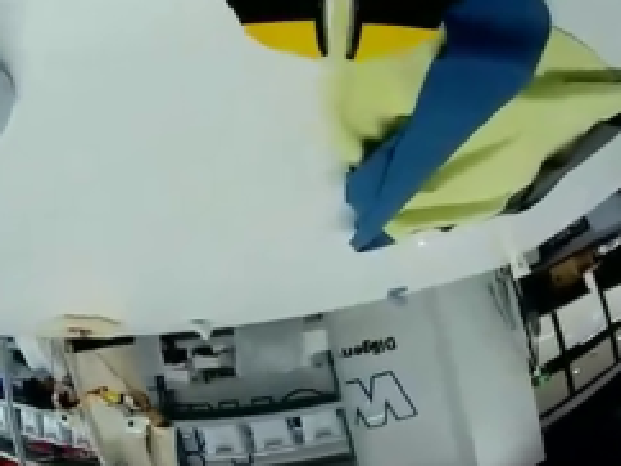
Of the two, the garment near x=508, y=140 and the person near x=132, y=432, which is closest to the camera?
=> garment
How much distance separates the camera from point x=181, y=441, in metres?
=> 2.348
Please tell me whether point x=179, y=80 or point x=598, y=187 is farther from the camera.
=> point x=598, y=187
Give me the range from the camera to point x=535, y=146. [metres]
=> 0.305
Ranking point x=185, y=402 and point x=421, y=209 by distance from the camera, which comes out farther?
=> point x=185, y=402
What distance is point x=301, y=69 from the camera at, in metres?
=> 0.185
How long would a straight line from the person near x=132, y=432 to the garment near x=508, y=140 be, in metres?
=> 1.392
